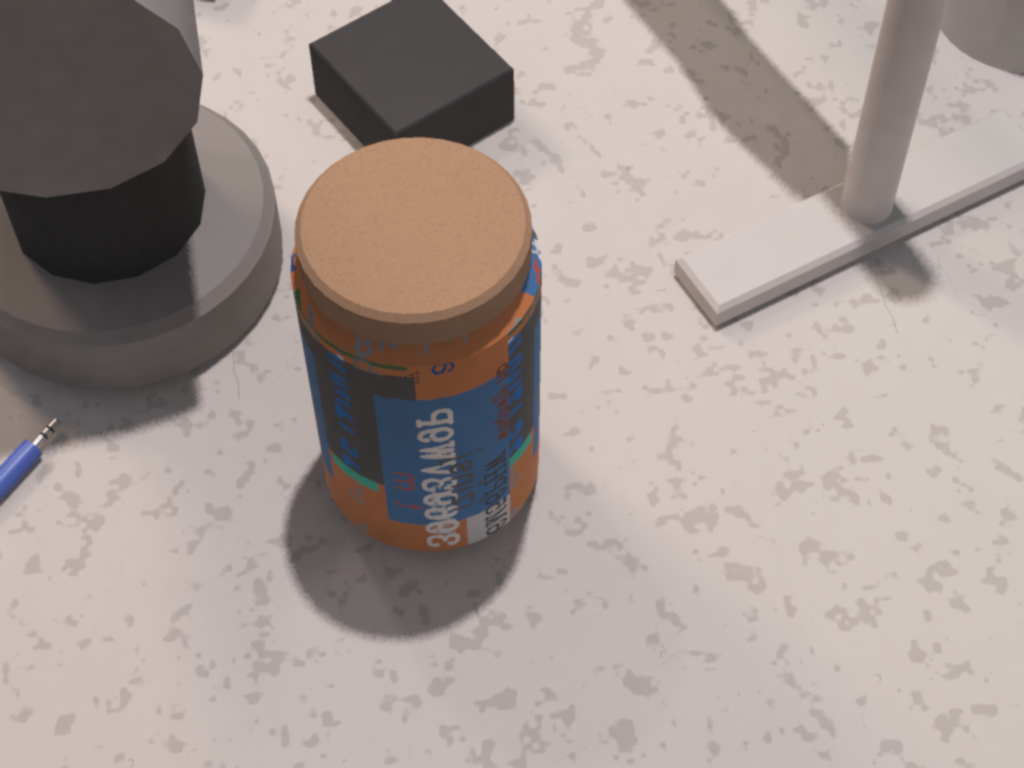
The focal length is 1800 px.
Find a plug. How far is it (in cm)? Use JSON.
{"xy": [23, 458], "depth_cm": 65.3}
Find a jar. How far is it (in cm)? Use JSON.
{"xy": [421, 339], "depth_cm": 53.1}
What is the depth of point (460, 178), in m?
0.553
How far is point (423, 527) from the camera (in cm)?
61.9
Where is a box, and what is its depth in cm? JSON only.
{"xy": [412, 75], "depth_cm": 72.6}
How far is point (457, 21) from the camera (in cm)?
74.3
